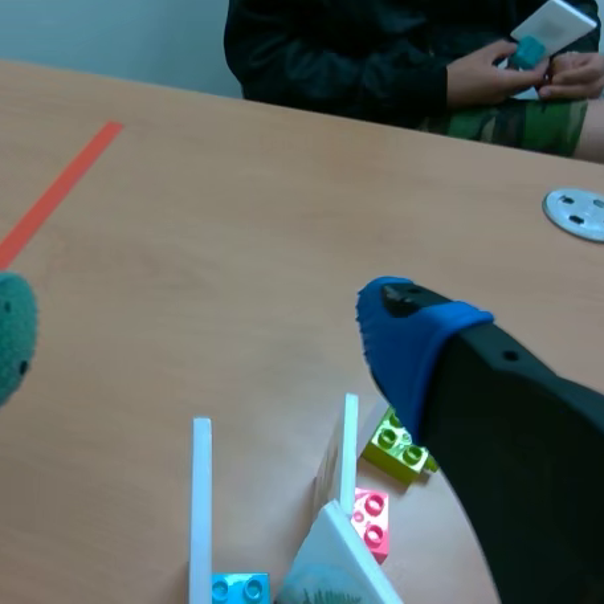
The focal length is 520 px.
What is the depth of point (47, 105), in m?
0.563
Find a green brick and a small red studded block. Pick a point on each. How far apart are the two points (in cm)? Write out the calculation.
Green brick: at (392, 451), depth ≈ 29.7 cm
Small red studded block: at (368, 521), depth ≈ 26.7 cm
Gap in the image plane ≈ 3.4 cm
Depth gap = 29.7 − 26.7 = 3.0 cm
Distance = √(gap in the image plane² + depth gap²) = √(3.4² + 3.0²) = 4.5 cm
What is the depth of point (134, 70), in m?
1.083
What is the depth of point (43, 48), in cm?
104.2
